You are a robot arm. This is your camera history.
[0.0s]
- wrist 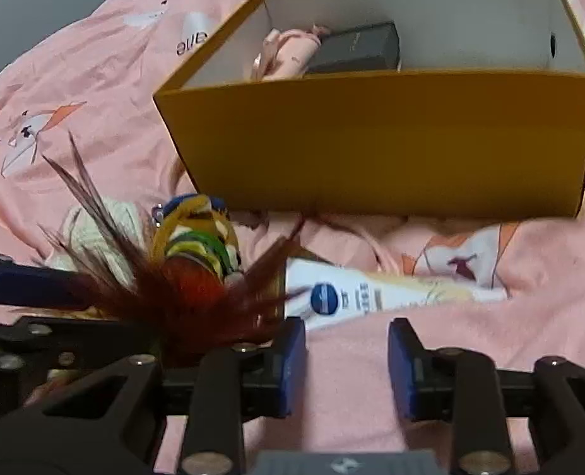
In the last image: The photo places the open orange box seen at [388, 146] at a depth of 29.0 cm.
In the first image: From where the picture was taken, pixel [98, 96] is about 51.3 cm away.
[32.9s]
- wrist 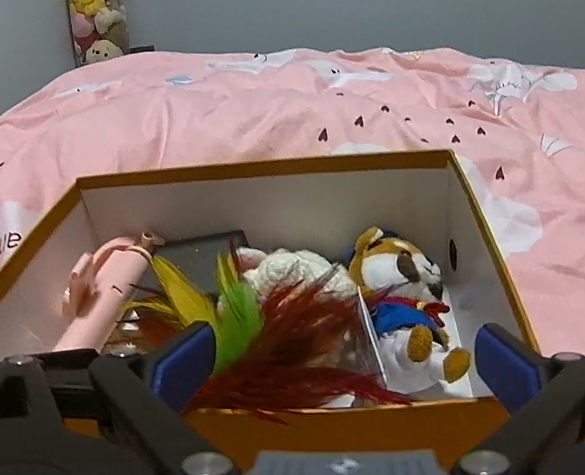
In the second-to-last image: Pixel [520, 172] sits 26.9 cm from the camera.
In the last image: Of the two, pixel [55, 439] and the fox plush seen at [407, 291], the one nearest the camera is pixel [55, 439].
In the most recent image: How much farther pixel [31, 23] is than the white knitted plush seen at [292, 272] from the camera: 133.3 cm.
